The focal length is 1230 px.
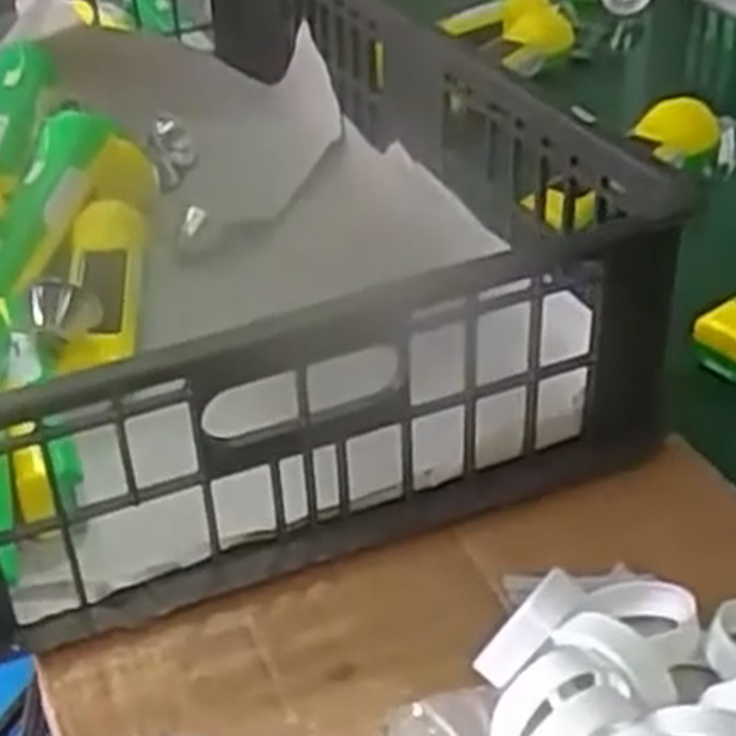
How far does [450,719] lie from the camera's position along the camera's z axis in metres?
0.493

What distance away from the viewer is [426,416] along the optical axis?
1.824 ft

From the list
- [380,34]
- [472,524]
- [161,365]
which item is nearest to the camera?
[161,365]

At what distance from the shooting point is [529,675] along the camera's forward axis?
1.490ft

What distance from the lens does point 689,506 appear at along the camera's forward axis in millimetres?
596

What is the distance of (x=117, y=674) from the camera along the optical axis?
515 millimetres

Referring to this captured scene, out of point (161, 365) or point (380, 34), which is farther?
point (380, 34)

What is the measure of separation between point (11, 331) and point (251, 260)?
228 mm

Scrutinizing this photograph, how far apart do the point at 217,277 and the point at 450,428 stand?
30.3 centimetres

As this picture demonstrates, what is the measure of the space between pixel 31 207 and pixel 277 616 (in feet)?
1.079

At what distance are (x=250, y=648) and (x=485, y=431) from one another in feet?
0.499

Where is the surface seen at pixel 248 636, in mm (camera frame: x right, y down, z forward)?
(-52, 118, 531)

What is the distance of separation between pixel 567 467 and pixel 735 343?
134mm

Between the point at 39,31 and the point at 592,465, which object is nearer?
the point at 592,465

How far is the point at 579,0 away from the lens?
1239 mm

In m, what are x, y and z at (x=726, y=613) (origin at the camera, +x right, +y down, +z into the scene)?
(0.142, 0.098, 0.506)

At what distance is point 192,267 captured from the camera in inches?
32.46

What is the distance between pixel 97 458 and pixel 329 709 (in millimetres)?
184

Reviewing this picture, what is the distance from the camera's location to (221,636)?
534 mm

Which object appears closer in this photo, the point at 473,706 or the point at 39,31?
the point at 473,706

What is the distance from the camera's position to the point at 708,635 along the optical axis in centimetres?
49.8

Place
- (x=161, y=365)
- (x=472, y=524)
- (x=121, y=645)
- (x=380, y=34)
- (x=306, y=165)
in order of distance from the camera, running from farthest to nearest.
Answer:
(x=306, y=165), (x=380, y=34), (x=472, y=524), (x=121, y=645), (x=161, y=365)

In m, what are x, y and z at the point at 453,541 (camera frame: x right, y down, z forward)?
(0.039, 0.082, 0.582)
